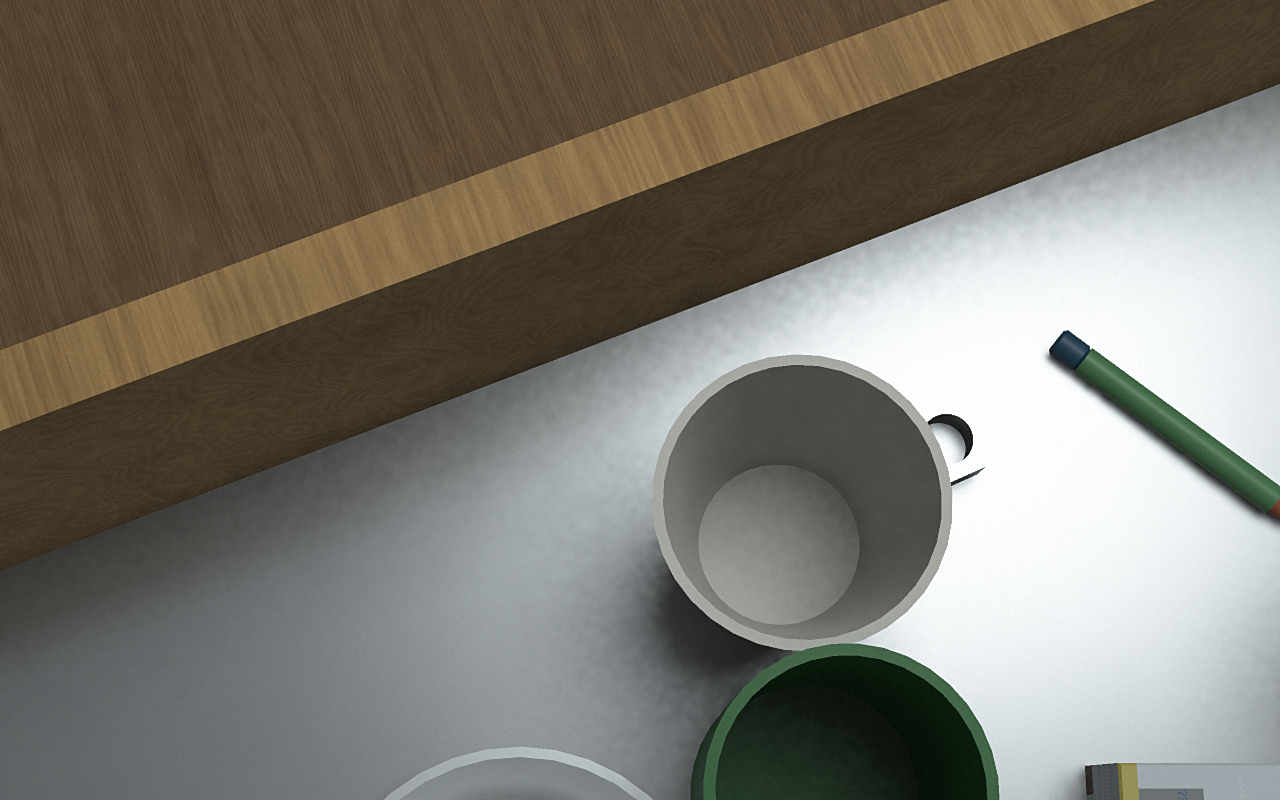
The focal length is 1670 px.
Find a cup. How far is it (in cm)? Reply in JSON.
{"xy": [802, 502], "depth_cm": 53.5}
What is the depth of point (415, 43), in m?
1.523
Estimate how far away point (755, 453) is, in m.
0.525
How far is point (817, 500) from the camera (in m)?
0.535
